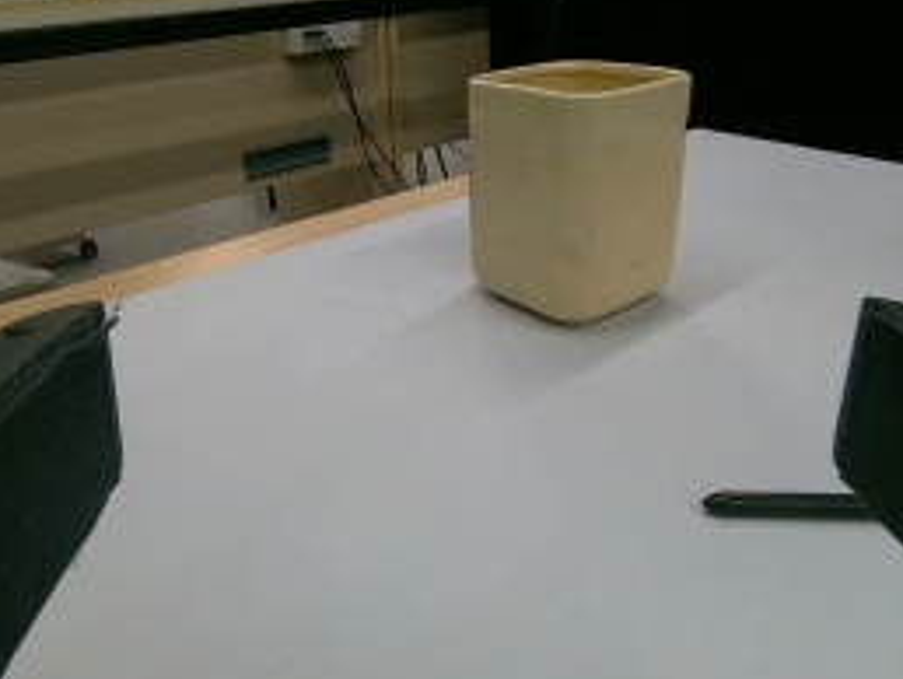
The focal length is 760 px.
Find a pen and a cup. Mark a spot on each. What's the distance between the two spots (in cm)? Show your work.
Pen: at (729, 502), depth ≈ 23.5 cm
Cup: at (575, 120), depth ≈ 31.1 cm
Offset in the image plane ≈ 13.8 cm
Depth offset = 31.1 - 23.5 = 7.6 cm
Total distance = √(offset in the image plane² + depth offset²) = √(13.8² + 7.6²) = 15.8 cm
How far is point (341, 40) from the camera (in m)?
1.57
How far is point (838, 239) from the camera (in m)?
0.44
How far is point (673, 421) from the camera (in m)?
0.28
